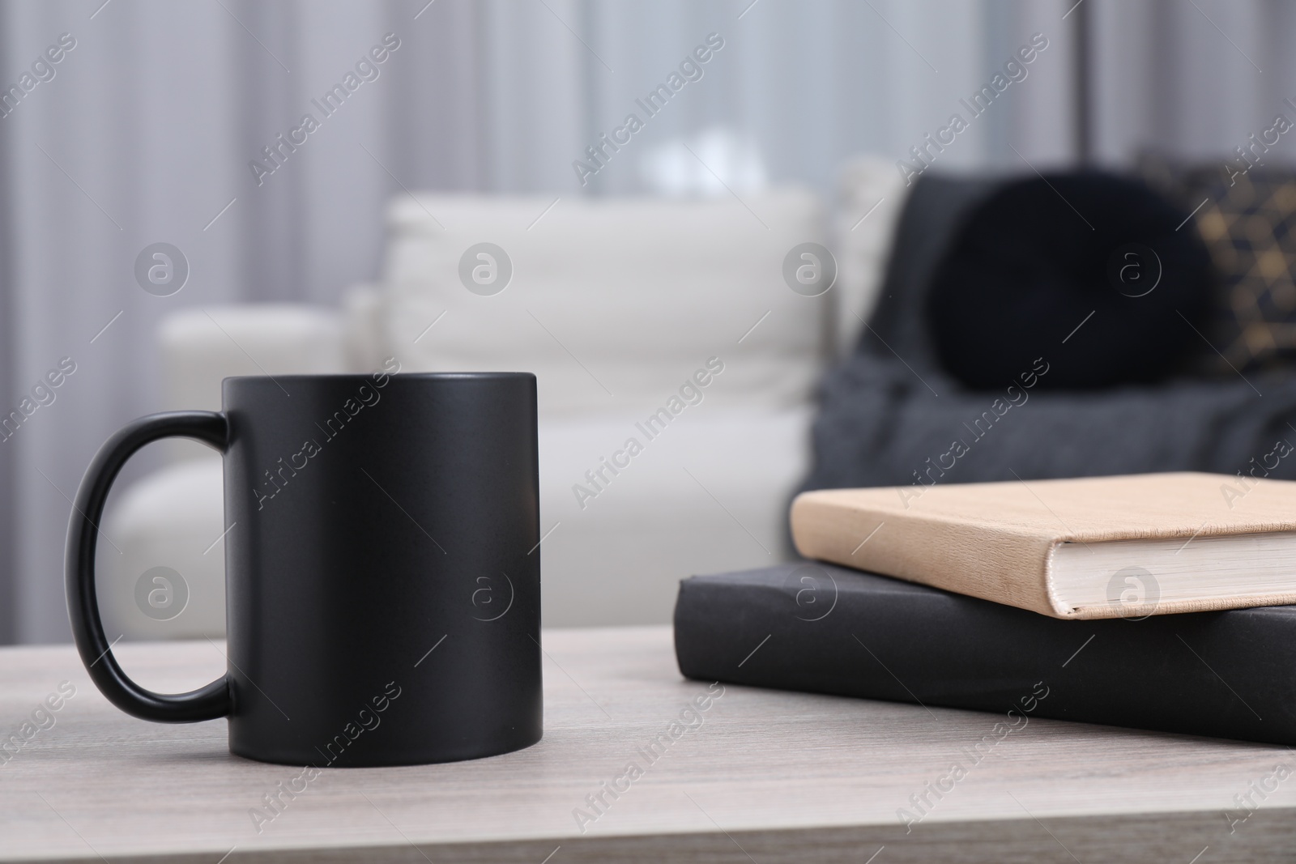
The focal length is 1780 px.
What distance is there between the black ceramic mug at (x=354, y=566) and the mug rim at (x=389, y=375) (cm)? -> 5.0
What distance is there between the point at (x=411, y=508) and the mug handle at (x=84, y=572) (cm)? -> 8.6
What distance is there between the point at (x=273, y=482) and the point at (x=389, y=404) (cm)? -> 3.7
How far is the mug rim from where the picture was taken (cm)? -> 45.8
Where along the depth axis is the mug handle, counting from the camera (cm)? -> 45.8
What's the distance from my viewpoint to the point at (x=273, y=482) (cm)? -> 46.1
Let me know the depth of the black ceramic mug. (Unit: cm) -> 45.6
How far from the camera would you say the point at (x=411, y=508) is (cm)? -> 45.8
